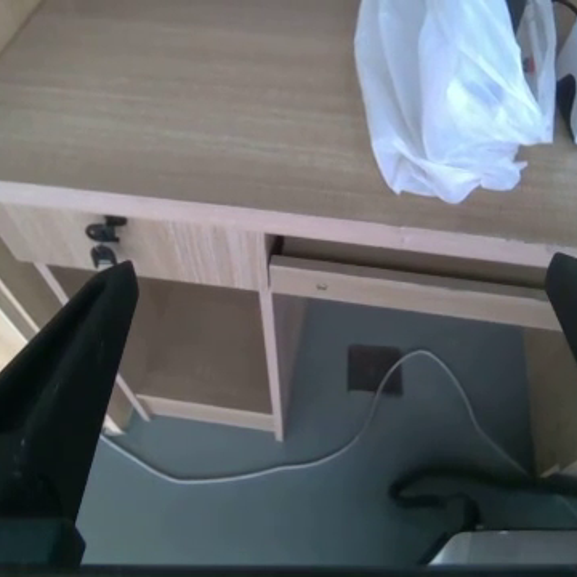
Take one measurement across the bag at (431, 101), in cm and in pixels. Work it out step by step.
True size: about 15.3 cm
Endpoints: (364, 101), (553, 101)
Size in pixels = 553 - 364 = 189 px
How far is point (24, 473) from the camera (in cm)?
7.8
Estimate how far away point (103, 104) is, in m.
0.498
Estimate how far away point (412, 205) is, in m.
0.431
